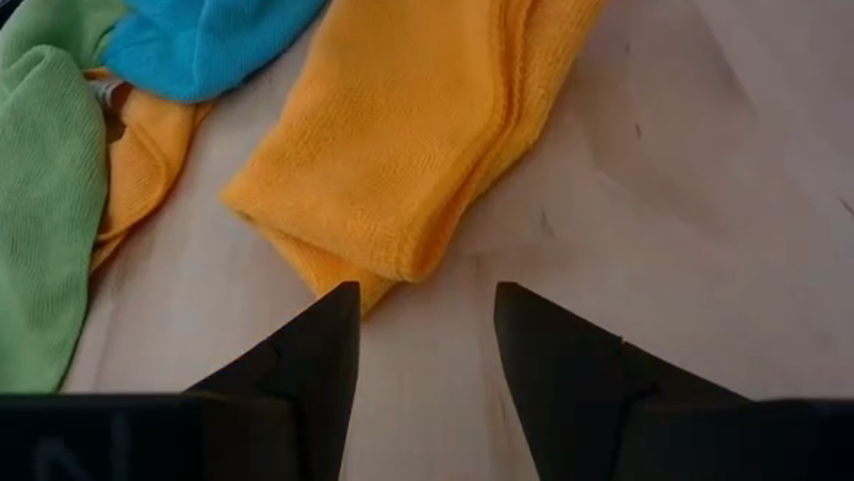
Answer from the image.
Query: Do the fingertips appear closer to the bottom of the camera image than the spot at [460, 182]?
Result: yes
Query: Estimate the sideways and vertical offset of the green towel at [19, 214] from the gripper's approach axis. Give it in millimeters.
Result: left 206 mm, down 22 mm
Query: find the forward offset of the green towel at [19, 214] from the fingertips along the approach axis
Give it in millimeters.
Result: about 134 mm
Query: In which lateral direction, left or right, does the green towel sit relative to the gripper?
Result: left
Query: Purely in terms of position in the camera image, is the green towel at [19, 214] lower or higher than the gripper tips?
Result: higher
